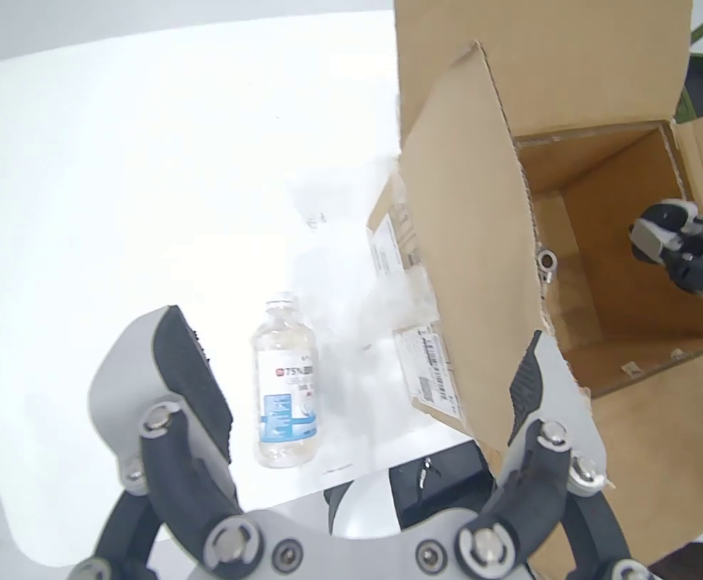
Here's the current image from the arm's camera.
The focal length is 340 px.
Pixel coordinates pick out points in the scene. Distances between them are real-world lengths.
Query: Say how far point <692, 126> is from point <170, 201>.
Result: About 0.577 metres
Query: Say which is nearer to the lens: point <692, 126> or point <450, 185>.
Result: Point <450, 185>
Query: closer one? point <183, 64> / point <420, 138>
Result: Point <420, 138>
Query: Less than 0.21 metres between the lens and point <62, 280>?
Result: No
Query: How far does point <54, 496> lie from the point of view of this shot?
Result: About 0.333 metres
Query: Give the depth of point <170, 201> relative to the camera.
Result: About 0.404 metres
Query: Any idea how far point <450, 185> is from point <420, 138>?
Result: About 0.046 metres
